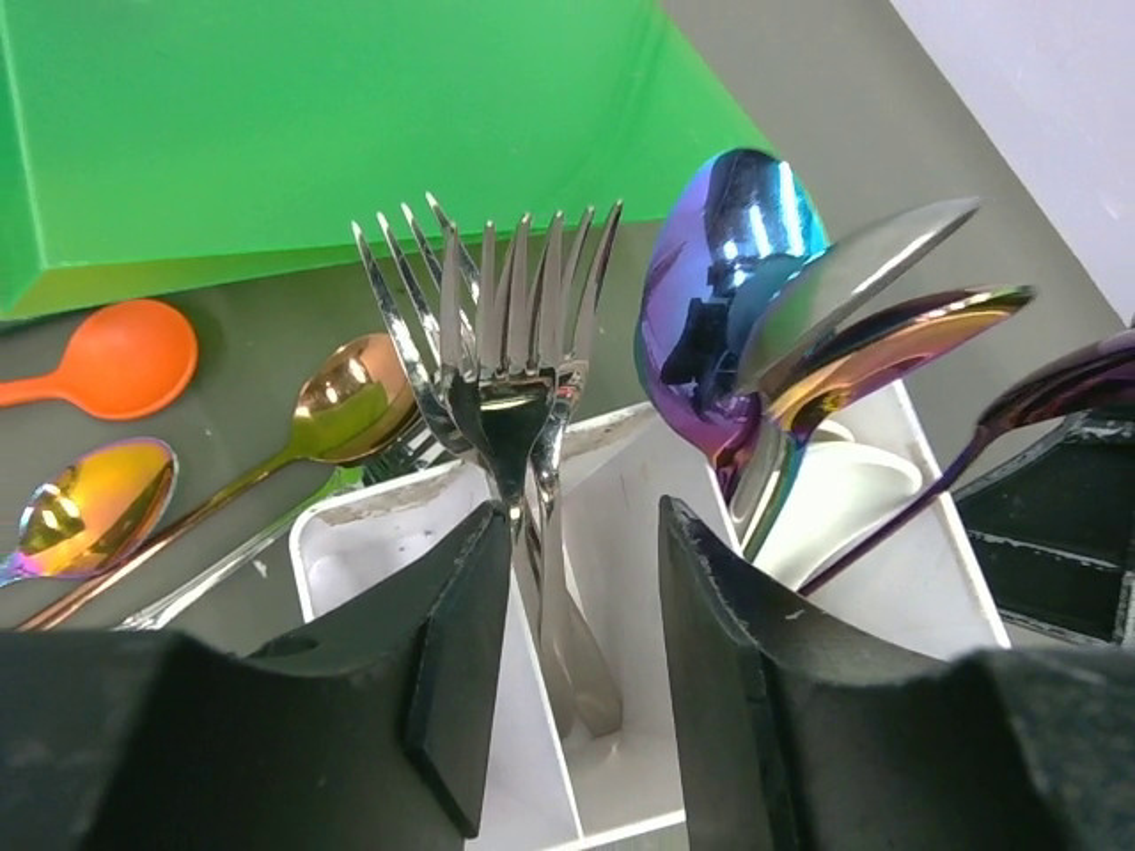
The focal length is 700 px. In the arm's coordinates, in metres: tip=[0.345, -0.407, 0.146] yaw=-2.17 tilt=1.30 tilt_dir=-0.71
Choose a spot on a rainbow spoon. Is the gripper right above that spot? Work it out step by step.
Rainbow spoon: at (84, 518)
Going straight down, the gripper lands at: (542, 545)
Error right in the picture ≈ -0.124 m
Error up in the picture ≈ 0.016 m
Picture right, in the arm's axes = (cos(yaw), sin(yaw)) = (cos(-2.17), sin(-2.17)) = (-0.564, -0.826)
Picture up, in the arm's axes = (-sin(yaw), cos(yaw)) = (0.826, -0.564)
Move = error right · picture right + error up · picture up = -0.124 · (-0.564, -0.826) + 0.016 · (0.826, -0.564) = (0.083, 0.093) m
Goal = tip + move = (0.345, -0.407) + (0.083, 0.093) = (0.428, -0.314) m
Distance to move = √(0.083² + 0.093²) = 0.125 m
Lined up (within 0.02 m)? 0.125 ≥ 0.02, so no
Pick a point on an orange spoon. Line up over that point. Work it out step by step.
Orange spoon: at (128, 362)
Going straight down, the gripper lands at: (542, 545)
Error right in the picture ≈ -0.124 m
Error up in the picture ≈ 0.069 m
Picture right, in the arm's axes = (cos(yaw), sin(yaw)) = (cos(-2.17), sin(-2.17)) = (-0.564, -0.826)
Picture up, in the arm's axes = (-sin(yaw), cos(yaw)) = (0.826, -0.564)
Move = error right · picture right + error up · picture up = -0.124 · (-0.564, -0.826) + 0.069 · (0.826, -0.564) = (0.127, 0.064) m
Goal = tip + move = (0.345, -0.407) + (0.127, 0.064) = (0.472, -0.343) m
Distance to move = √(0.127² + 0.064²) = 0.142 m
Lined up already (within 0.02 m)? 0.142 ≥ 0.02, so no
